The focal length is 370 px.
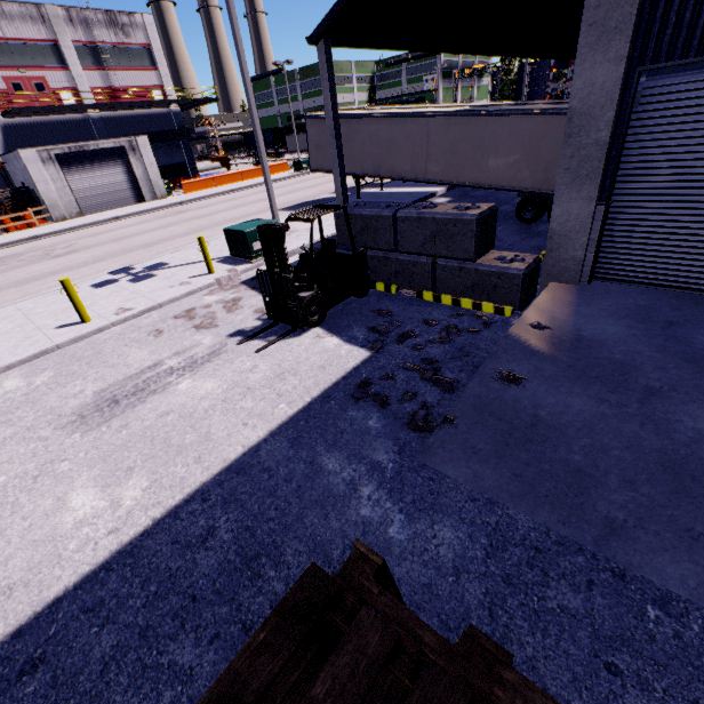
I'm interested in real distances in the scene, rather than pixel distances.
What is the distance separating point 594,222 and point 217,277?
981cm

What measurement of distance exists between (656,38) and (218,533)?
8920 millimetres

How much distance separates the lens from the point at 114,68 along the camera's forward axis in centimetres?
3327

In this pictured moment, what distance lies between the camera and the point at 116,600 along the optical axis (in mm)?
3574

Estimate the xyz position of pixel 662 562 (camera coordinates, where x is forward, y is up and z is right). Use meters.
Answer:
(3.32, -1.86, 2.75)

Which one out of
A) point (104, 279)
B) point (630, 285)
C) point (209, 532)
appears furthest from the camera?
point (104, 279)

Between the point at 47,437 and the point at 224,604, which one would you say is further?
the point at 47,437

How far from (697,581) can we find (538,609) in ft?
4.49

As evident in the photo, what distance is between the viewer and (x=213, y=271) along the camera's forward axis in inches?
458

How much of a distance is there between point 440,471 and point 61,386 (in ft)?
24.0

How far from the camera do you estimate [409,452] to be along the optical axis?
474 cm

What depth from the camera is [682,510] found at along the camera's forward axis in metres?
3.60

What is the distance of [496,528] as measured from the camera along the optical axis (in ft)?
12.4

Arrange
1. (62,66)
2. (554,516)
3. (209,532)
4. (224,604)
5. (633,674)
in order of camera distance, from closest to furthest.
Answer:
(633,674)
(224,604)
(554,516)
(209,532)
(62,66)

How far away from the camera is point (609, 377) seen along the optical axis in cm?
497

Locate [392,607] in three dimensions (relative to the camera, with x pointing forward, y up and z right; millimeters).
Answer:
(1629, -1121, 177)

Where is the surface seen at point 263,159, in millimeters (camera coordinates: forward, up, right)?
(11882, 6345, -2922)

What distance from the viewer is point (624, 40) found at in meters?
5.39

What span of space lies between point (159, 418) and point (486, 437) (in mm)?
4971

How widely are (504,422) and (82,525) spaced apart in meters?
5.33

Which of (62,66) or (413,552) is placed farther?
(62,66)

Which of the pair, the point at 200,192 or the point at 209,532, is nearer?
the point at 209,532

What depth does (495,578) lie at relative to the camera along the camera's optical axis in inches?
133
